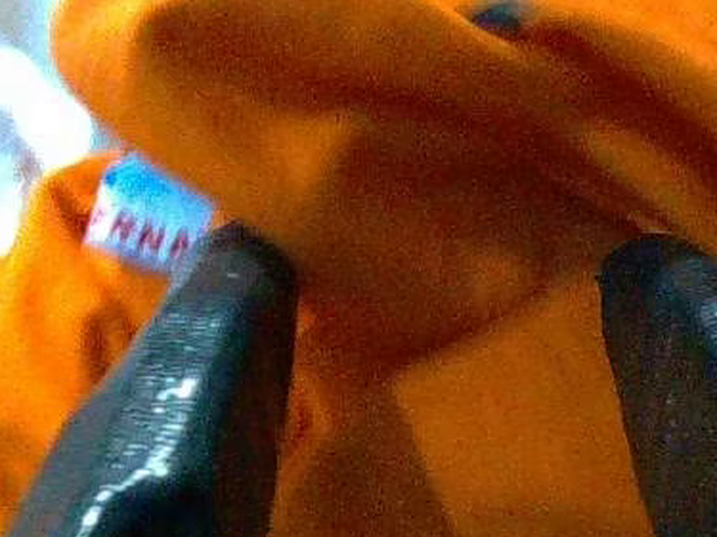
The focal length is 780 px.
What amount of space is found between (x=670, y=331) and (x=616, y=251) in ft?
0.065

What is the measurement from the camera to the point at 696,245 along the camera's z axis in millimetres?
97

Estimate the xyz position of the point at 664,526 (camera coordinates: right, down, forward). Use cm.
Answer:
(3.3, 2.7, 8.1)

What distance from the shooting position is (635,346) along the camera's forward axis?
3.71 inches

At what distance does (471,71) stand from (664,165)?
28mm

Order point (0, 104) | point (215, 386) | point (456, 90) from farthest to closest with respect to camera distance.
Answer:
point (0, 104), point (456, 90), point (215, 386)

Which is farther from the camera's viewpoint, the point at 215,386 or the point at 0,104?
the point at 0,104

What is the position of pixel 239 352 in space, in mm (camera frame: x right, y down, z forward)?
(-11, 8, 71)

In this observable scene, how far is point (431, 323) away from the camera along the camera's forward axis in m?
0.105

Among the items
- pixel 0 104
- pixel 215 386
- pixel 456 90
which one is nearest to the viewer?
pixel 215 386

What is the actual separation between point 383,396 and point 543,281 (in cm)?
2.7

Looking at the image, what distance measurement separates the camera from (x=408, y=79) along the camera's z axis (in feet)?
0.297

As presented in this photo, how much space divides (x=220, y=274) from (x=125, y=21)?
0.032m

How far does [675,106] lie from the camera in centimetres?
9.0

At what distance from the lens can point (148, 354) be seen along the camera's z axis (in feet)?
0.227

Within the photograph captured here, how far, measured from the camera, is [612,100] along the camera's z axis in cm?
9.4

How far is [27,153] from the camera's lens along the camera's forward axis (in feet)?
0.585

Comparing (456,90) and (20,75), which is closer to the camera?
(456,90)

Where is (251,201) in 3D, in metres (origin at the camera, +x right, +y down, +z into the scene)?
(-0.013, -0.008, 0.092)

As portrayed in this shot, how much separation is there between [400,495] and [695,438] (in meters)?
0.045

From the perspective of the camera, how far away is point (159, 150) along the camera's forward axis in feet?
0.302
